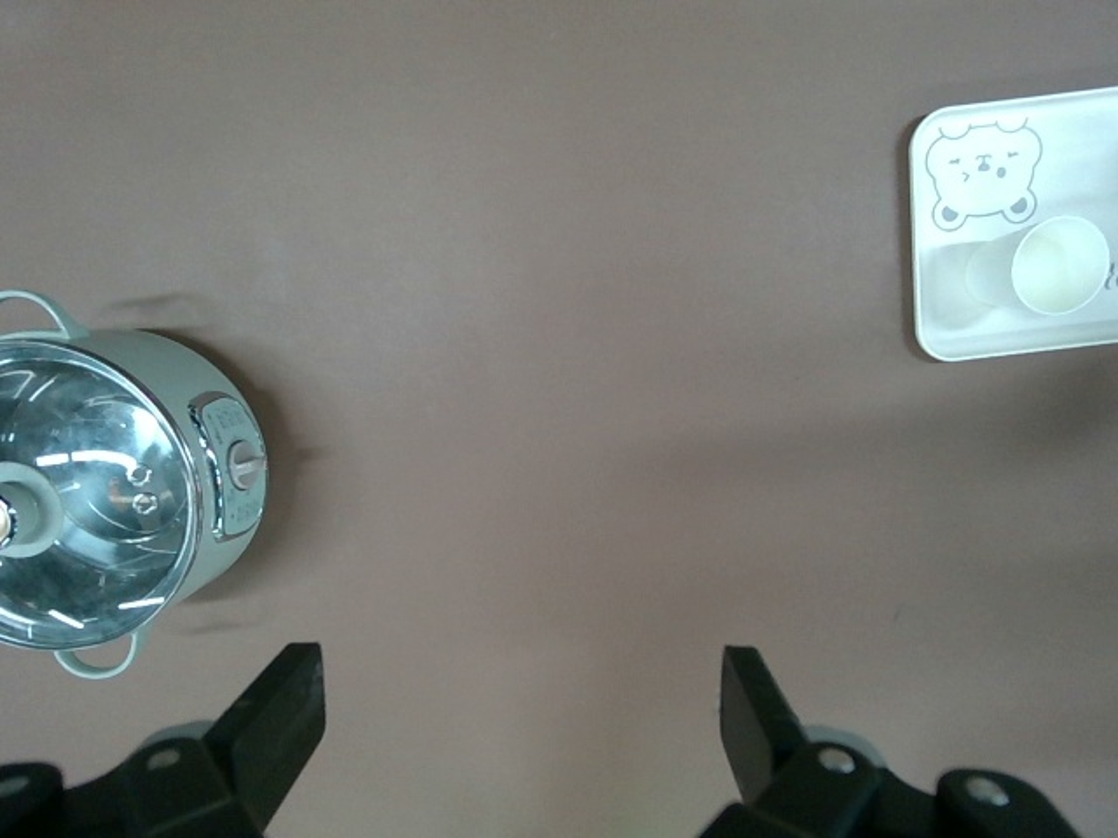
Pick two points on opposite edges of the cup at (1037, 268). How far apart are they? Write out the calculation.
Actual size ≈ 8.1 cm
Edge pixels: (1023, 228), (1055, 315)
Apparent size = √((1055 - 1023)² + (315 - 228)²) = 93 px
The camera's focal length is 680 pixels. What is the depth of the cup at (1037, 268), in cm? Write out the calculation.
Depth = focal length · actual size / apparent size = 680 · 8.1 / 93 = 59.2 cm
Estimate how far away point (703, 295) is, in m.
0.61
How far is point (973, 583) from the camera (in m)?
0.66
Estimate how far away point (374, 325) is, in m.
0.62
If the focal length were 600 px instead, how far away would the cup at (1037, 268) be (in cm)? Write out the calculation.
Depth = focal length · actual size / apparent size = 600 · 8.1 / 93 = 52.3 cm
